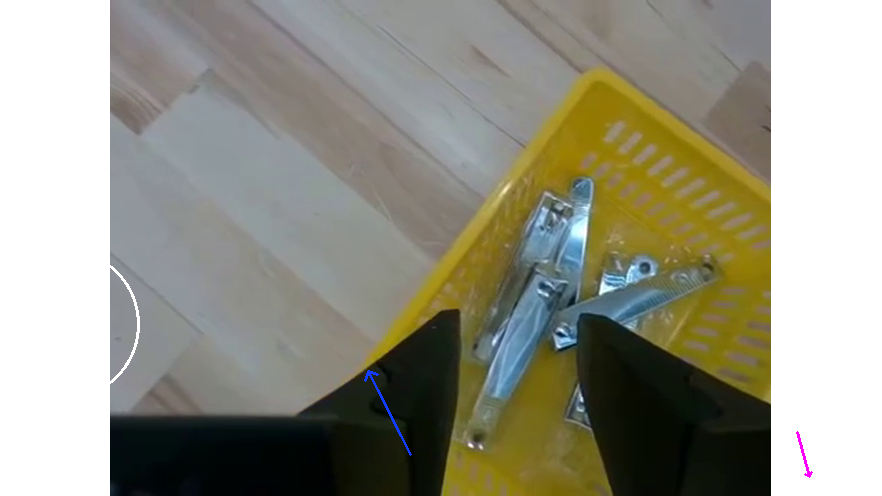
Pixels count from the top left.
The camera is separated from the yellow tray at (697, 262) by 18.2 centimetres.
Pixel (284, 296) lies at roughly 19.8 centimetres from the camera.
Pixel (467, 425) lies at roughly 18.7 centimetres from the camera.
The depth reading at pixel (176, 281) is 19.9 centimetres.
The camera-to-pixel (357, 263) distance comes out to 19.9 centimetres.
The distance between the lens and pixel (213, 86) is 20.8 centimetres.
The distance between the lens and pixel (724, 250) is 16.7 centimetres.
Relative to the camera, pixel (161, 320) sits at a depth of 19.7 centimetres.
